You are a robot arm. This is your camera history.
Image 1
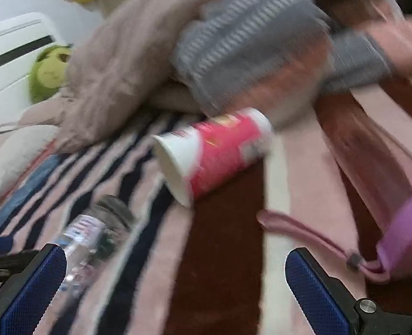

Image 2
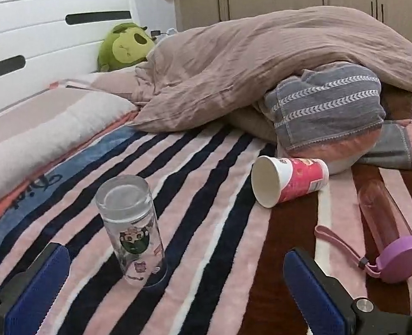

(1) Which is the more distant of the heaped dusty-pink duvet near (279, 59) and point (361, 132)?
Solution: The heaped dusty-pink duvet near (279, 59)
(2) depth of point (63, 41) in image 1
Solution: 125.7 cm
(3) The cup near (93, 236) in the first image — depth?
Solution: 24.3 cm
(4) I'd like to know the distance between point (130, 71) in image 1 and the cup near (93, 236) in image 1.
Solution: 35.0 cm
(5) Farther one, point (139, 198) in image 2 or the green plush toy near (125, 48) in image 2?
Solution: The green plush toy near (125, 48) in image 2
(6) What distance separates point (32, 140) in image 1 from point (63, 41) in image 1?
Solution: 102.8 cm
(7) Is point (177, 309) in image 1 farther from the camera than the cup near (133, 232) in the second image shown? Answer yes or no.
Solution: No
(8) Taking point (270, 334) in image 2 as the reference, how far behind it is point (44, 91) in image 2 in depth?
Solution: 59.7 cm
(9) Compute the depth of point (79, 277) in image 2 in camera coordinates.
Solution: 29.3 cm
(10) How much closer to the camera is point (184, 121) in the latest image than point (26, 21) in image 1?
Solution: 33.8 cm
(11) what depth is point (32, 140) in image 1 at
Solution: 59.1 cm
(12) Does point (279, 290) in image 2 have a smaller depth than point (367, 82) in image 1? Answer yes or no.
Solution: Yes
